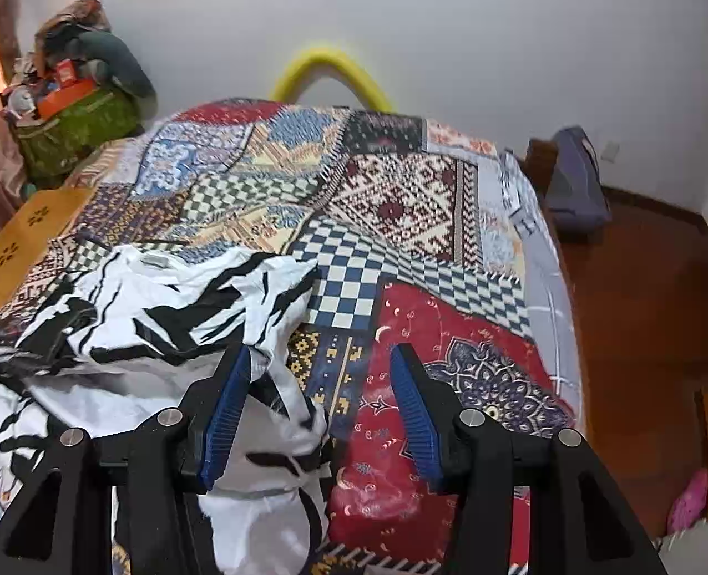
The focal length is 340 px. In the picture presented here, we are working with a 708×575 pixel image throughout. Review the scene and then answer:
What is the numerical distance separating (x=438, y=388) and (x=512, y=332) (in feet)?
0.750

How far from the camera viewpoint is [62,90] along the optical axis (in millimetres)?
861

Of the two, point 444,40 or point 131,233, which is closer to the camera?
point 131,233

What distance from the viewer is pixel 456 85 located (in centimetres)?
110.5

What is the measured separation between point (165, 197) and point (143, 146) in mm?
191

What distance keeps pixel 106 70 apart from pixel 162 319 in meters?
1.541

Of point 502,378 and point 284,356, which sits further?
point 284,356

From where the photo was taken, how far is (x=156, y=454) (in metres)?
0.059

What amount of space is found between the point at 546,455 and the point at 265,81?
4.906ft

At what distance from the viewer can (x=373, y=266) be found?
30.0 cm

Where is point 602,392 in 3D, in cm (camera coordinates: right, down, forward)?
(75.8, 32.3, 80.3)

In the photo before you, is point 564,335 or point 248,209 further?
point 248,209

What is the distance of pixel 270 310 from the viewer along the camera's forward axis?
0.826 ft

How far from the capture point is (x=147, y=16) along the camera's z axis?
943 mm

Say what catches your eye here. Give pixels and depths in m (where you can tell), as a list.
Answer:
- yellow hoop (328, 68)
- garment (151, 323): 0.256 m
- green bag (73, 129): 0.976 m

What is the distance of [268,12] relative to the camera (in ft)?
3.149

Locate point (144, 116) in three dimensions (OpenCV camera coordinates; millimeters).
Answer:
(-1061, -880, 1364)

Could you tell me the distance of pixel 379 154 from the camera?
1.701ft
